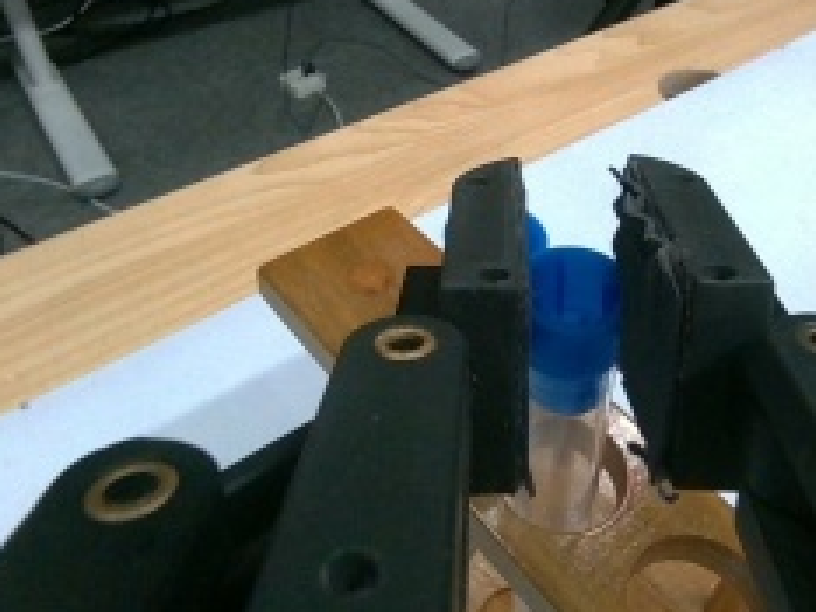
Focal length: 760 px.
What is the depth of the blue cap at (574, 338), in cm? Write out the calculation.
True size ≈ 2.0 cm
Opposite edges: (574, 250), (574, 410)
Size in the image = 410 - 250 = 160 px
Depth = focal length × true size / size in the image = 760 × 2.0 / 160 = 9.5 cm
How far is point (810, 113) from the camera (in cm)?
38.3
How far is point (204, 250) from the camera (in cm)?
31.3
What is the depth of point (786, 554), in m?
0.068
